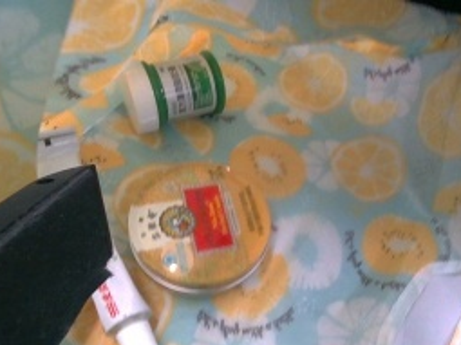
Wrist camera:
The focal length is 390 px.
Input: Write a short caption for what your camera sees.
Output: A round tin, a small green and white bottle and a white item with red lettering lie on a fruit-patterned cloth.
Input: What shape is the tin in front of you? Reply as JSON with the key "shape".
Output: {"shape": "round"}
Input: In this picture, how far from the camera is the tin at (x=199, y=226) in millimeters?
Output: 193
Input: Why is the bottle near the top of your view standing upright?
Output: It isn't standing upright; the green and white bottle is lying on its side.
